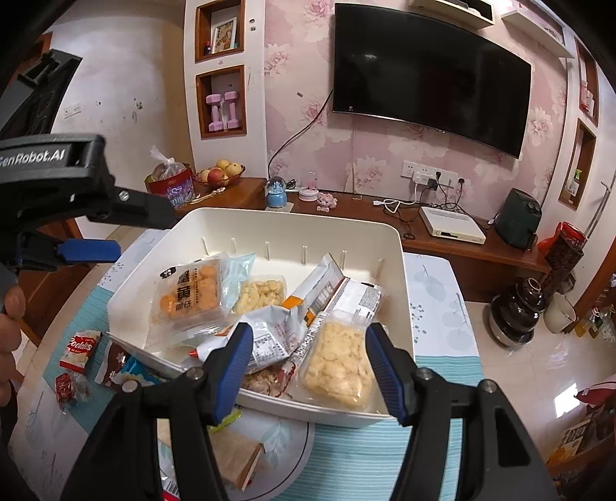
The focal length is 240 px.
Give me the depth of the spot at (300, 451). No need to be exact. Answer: 17cm
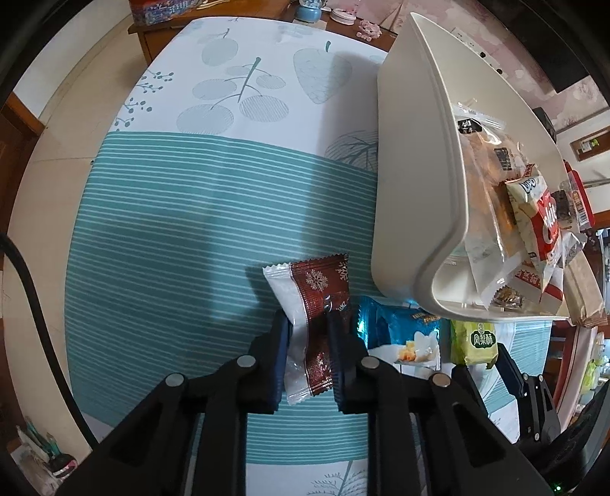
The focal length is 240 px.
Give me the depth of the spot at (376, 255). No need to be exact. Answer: 14cm
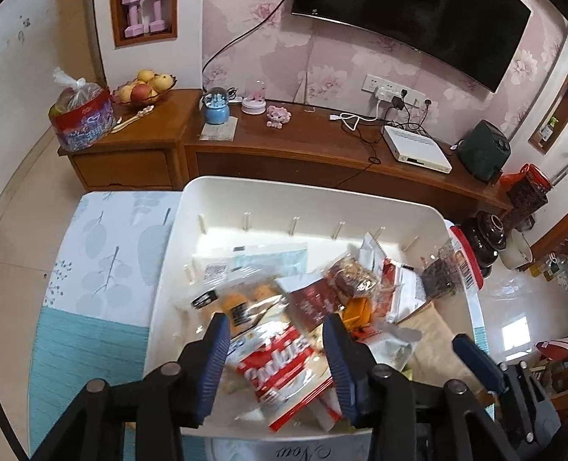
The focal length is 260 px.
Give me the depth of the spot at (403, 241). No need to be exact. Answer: 34cm
